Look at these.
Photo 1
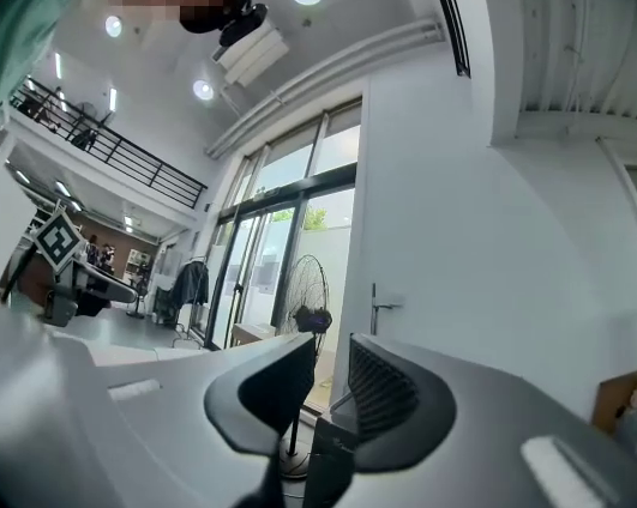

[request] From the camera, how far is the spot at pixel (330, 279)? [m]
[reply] 1.71 metres
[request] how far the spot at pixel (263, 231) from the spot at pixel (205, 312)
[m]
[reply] 1.77 metres
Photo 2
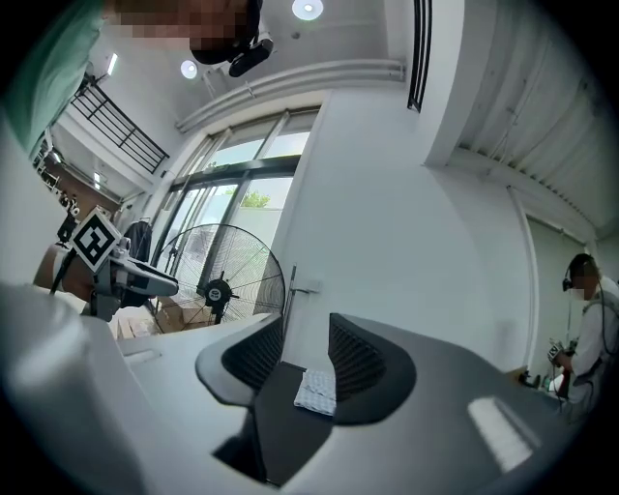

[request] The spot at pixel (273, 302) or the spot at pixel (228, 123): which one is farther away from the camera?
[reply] the spot at pixel (228, 123)
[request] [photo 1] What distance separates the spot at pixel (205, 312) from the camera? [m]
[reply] 2.81 metres
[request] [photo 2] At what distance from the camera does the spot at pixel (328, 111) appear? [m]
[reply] 1.58 metres
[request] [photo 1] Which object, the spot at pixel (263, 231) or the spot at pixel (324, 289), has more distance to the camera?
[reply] the spot at pixel (263, 231)
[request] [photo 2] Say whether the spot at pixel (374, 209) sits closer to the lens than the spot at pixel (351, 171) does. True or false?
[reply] true
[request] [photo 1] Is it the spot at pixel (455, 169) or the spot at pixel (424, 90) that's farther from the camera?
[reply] the spot at pixel (424, 90)
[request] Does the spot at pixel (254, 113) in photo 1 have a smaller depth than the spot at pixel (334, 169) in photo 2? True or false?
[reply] false
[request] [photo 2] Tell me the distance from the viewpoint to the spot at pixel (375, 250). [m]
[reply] 0.86 metres
